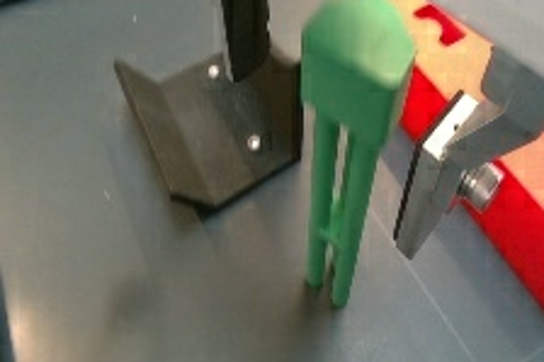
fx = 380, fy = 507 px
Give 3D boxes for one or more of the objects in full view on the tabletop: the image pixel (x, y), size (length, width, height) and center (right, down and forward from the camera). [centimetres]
1. black metal bracket: [212, 137], [11.5, 9.9, 5.8], [-5.1, -4.0, 30.1] cm

